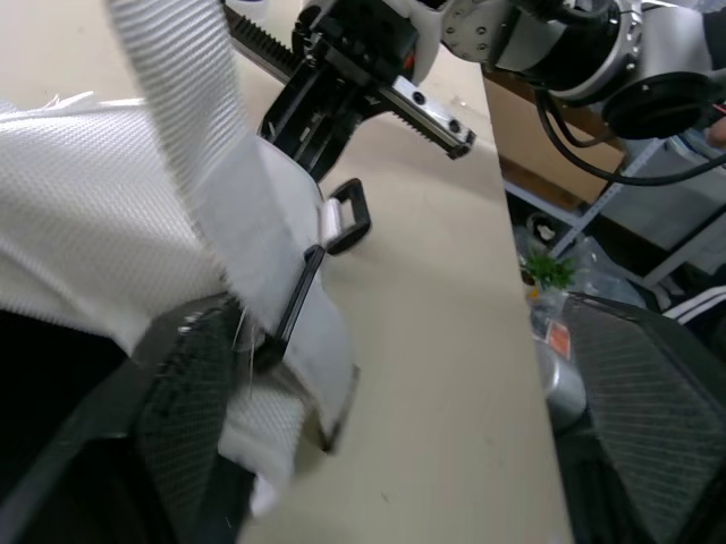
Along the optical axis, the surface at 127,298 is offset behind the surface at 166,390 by 1.0 inches.
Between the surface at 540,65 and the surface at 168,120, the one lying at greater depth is the surface at 540,65.
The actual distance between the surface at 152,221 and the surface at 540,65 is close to 10.3 inches.
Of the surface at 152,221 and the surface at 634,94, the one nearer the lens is the surface at 152,221.
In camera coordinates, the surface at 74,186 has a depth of 3.4 inches.
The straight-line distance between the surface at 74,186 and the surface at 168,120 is 1.4 inches.
